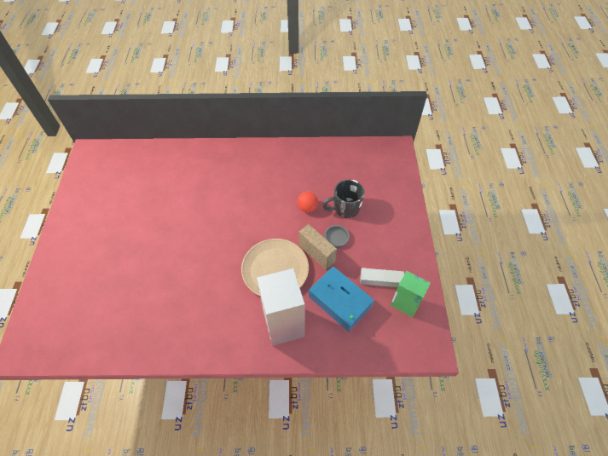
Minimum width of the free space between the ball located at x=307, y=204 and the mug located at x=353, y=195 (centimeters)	1.8
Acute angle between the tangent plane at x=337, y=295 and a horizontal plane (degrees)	0
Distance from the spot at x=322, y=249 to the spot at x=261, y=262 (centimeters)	16.8
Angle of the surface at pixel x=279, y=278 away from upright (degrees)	90
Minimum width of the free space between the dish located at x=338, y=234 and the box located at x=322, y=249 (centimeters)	2.2
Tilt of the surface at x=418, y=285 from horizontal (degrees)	0
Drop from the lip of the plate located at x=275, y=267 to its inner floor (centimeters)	1.3
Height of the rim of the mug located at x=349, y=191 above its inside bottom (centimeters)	7.3
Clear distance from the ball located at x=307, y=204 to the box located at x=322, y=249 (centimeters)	7.0
